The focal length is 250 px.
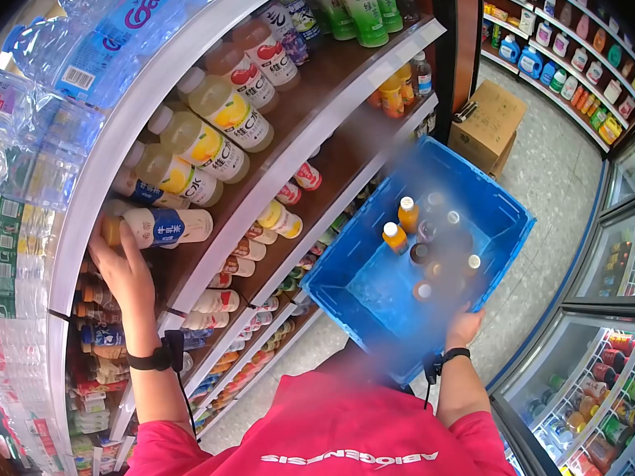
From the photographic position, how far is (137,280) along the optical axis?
0.25 metres

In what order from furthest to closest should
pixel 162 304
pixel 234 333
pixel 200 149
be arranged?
1. pixel 234 333
2. pixel 162 304
3. pixel 200 149

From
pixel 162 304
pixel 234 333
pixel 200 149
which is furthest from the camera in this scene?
pixel 234 333

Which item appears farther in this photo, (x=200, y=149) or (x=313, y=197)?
(x=313, y=197)

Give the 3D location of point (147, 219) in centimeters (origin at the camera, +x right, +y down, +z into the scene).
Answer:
(-23.0, -3.1, 28.5)

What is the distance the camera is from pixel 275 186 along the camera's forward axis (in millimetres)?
428

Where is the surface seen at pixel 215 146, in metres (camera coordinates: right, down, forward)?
(-0.151, -0.139, 0.338)

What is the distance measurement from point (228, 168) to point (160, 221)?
140 mm

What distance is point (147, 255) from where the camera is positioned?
47.3cm

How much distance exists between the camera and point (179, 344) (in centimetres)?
34.8

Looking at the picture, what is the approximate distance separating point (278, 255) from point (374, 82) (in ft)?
1.73

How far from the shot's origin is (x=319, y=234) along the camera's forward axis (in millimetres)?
730

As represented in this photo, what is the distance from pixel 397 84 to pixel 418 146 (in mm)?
206

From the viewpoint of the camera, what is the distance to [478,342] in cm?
107.2

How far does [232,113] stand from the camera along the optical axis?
32.5 cm

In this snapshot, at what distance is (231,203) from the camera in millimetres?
427

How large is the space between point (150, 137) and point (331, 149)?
0.55 meters

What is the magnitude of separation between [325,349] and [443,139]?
1282mm

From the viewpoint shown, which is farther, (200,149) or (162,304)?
(162,304)

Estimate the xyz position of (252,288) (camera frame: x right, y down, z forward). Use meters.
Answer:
(-0.201, 0.153, 0.747)

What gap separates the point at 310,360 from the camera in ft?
4.80

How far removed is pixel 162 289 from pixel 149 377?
255 mm
